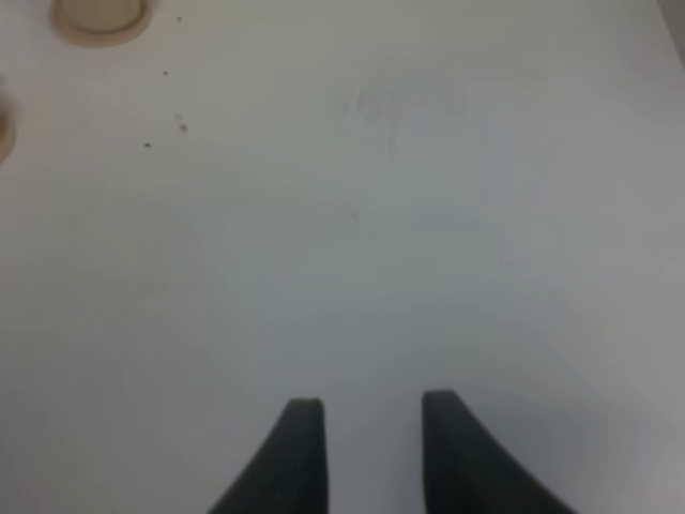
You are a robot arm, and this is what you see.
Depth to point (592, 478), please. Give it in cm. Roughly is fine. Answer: 37 cm
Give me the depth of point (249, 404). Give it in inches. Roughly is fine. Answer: 15 in
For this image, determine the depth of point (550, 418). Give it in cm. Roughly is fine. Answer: 39 cm
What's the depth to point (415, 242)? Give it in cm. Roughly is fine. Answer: 45 cm
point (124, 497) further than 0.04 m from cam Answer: Yes
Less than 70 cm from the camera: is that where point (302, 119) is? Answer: Yes
